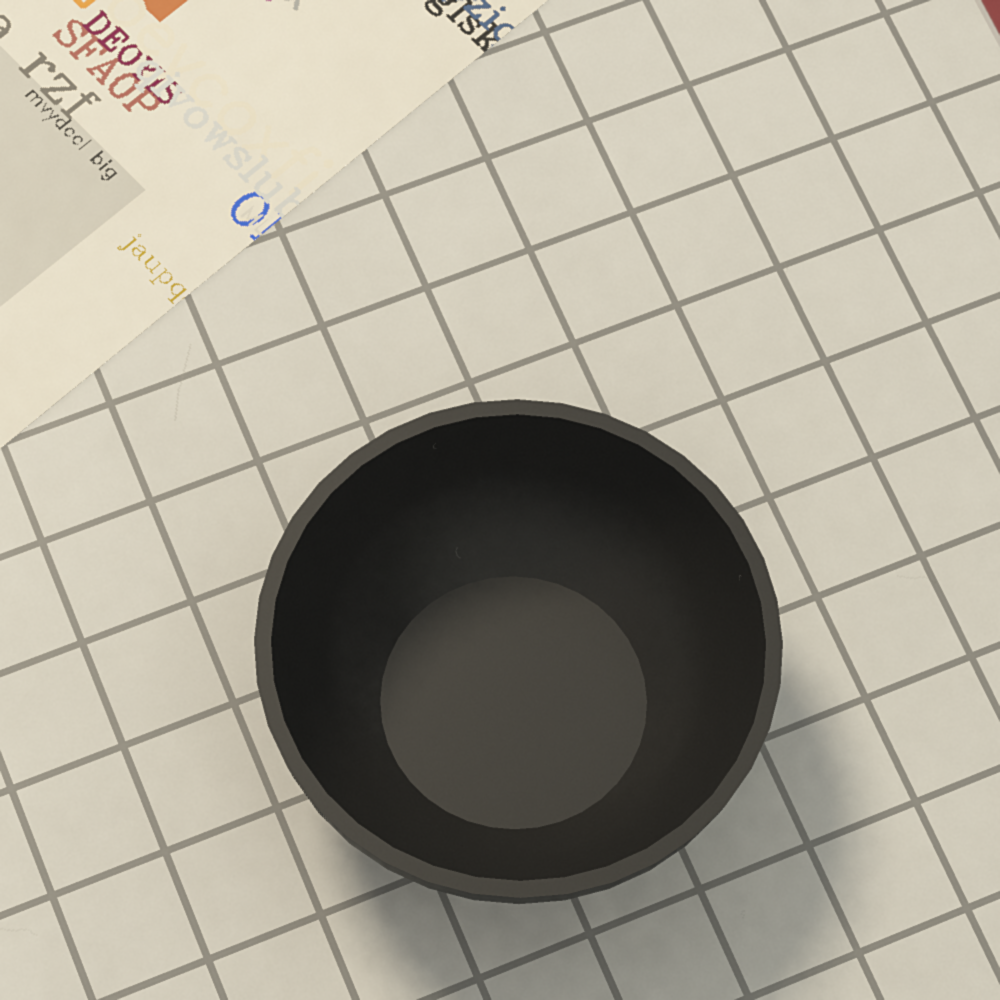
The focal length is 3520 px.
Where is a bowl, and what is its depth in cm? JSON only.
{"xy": [518, 650], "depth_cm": 65.7}
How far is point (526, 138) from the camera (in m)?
0.703
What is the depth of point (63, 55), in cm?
70.7
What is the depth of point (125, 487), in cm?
67.2
